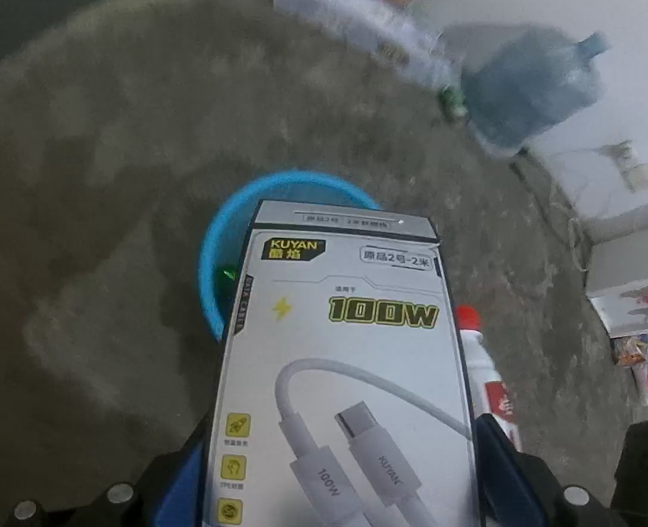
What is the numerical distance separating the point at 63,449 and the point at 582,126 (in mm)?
1455

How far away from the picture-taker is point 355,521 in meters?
0.072

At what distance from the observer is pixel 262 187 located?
39.2 cm

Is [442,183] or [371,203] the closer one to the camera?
[371,203]

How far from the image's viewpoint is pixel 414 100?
86.2cm

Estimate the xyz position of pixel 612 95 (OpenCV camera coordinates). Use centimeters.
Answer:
(80.8, -54.0, 73.7)

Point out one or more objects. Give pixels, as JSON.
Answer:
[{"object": "flat cable box", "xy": [343, 433]}]

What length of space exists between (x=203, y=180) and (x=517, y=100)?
0.794 m

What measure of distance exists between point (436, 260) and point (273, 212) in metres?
0.067

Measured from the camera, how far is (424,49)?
2.694 feet

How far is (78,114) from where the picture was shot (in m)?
0.521

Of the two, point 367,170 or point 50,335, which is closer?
point 50,335

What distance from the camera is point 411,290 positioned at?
0.122 meters

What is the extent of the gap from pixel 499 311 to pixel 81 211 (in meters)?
0.856

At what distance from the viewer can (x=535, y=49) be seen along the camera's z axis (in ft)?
2.244

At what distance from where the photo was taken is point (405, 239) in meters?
0.138

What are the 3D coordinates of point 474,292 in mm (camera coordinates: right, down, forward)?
(328, 55, 752)

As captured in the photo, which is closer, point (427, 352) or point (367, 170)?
point (427, 352)
